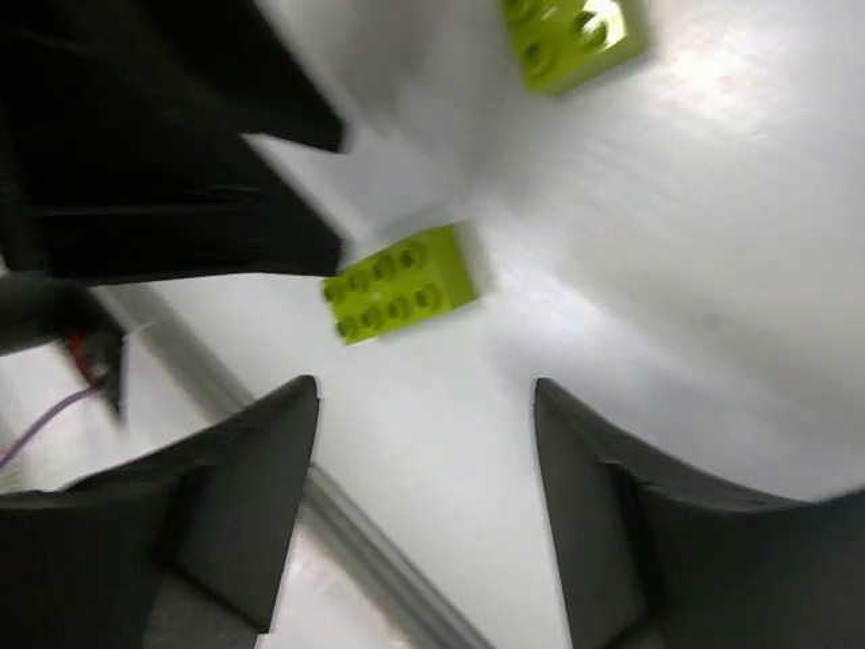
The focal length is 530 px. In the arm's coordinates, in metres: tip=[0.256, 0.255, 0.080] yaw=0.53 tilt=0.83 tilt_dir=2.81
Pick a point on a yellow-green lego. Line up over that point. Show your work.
Yellow-green lego: at (415, 280)
Where the gripper would land: (530, 332)
Offset right in the image ≈ -0.040 m
Offset up in the image ≈ 0.019 m
Image right, in the arm's axes = (cos(yaw), sin(yaw)) = (cos(0.53), sin(0.53)) = (0.863, 0.506)
Image up, in the arm's axes = (-sin(yaw), cos(yaw)) = (-0.506, 0.863)
Move = offset right × image right + offset up × image up = -0.040 × (0.863, 0.506) + 0.019 × (-0.506, 0.863) = (-0.044, -0.004) m
New position = tip + move = (0.256, 0.255) + (-0.044, -0.004) = (0.212, 0.251) m
Distance to move = √((-0.044)² + (-0.004)²) = 0.044 m
Lined up before moving (within 0.02 m)? 0.044 ≥ 0.02, so no
